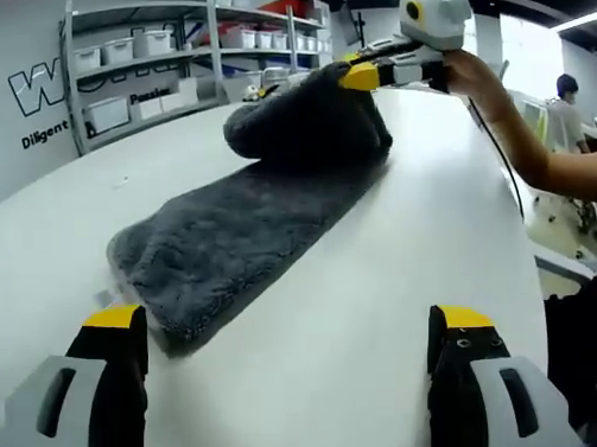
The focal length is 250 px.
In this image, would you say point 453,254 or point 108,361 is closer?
point 108,361

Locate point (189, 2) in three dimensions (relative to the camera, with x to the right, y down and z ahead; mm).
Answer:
(-1062, -2151, 1580)

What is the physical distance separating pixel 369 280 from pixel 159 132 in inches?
35.71

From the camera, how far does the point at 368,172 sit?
31.0cm

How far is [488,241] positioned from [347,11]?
2281 mm

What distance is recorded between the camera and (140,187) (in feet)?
1.113

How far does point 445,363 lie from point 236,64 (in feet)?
13.068

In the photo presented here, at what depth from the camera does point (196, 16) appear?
205.2cm

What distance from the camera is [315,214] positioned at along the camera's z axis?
232 millimetres

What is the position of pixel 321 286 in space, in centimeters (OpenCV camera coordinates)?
(1.6, 4.4, 17.3)

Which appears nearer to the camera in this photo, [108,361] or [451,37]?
[108,361]

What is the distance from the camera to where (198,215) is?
0.233 meters

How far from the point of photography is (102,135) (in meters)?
1.523

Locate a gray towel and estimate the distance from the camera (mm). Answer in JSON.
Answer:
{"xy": [246, 231], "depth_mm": 216}

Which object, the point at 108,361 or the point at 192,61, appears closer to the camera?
the point at 108,361

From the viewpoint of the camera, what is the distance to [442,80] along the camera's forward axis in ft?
0.822

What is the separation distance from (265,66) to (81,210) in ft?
13.769

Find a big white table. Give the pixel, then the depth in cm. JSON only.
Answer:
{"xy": [378, 344], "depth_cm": 13.0}

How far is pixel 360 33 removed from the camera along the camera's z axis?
1763 mm
